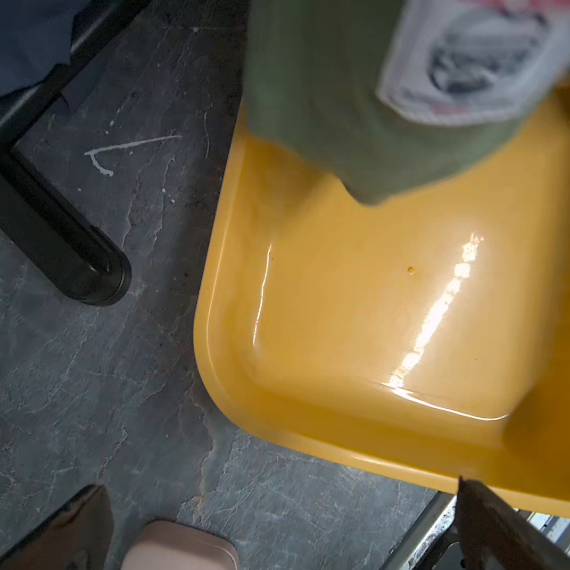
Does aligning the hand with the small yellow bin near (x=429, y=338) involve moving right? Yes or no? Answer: Yes.
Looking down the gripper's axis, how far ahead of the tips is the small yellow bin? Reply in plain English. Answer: 14.8 centimetres from the fingertips.
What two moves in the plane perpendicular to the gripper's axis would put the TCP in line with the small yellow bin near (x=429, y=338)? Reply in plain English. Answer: You'd move 10.2 centimetres right and 4.2 centimetres down.
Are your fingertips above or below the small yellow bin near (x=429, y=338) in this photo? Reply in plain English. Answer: In the photo, the fingertips are below the small yellow bin near (x=429, y=338).
